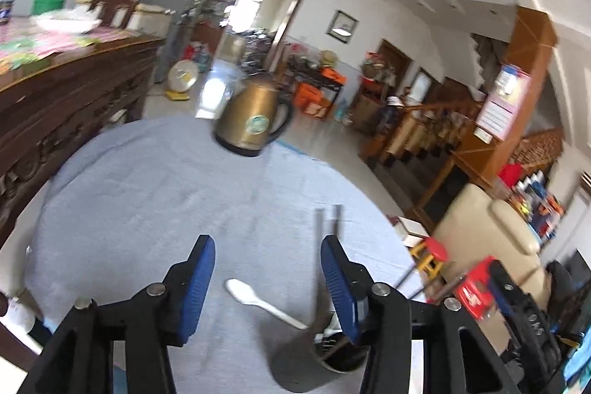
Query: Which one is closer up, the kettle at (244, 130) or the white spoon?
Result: The white spoon.
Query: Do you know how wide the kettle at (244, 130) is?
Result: About 210 mm.
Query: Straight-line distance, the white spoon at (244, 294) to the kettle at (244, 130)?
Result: About 440 mm.
